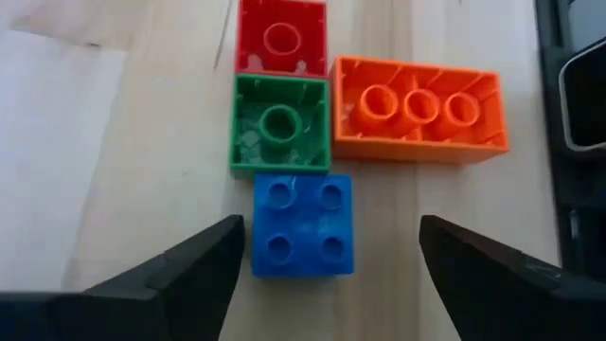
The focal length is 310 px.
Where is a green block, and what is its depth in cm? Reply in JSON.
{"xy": [280, 128], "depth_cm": 10.4}
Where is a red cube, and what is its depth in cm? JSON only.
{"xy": [280, 48], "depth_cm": 11.0}
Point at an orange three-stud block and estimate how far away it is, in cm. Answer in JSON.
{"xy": [418, 113], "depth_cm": 11.4}
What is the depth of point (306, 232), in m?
0.095
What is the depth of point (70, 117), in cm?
11.0
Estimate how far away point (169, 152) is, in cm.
11.3
